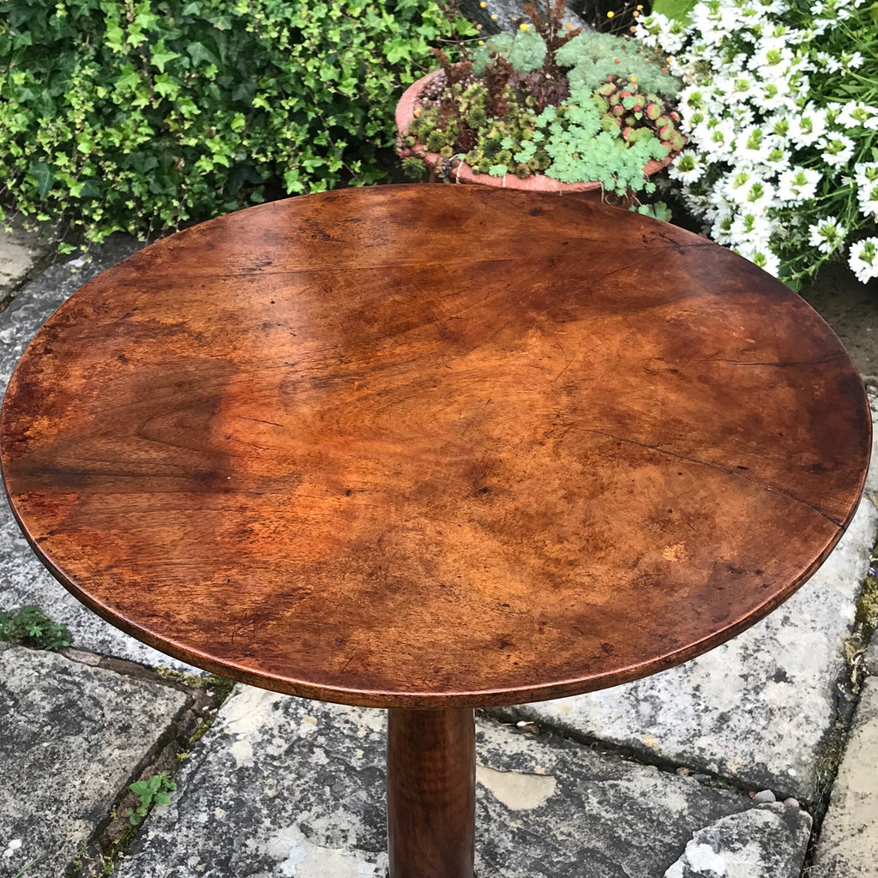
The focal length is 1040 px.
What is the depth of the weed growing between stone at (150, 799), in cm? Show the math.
Opposite edges: (126, 814), (175, 781)
True span ≈ 11.9 cm
Span in pixels = √((175 − 126)² + (814 − 781)²) = 59 px
Distance = focal length × true span / span in pixels = 1040 × 11.9 / 59 = 209.8 cm
